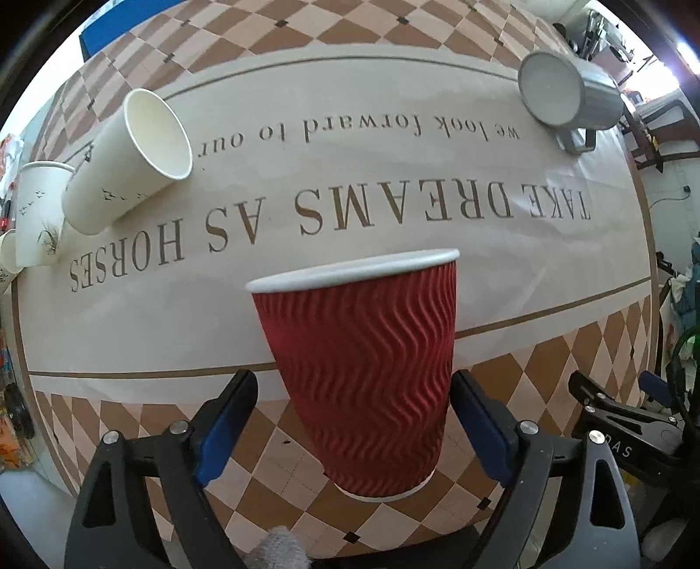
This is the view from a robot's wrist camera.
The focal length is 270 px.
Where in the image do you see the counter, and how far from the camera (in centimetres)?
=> column 393, row 184, 16 centimeters
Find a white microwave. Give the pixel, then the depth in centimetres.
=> I can't see the white microwave here.
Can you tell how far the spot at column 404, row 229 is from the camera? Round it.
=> 16 centimeters
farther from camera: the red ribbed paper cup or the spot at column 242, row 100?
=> The spot at column 242, row 100
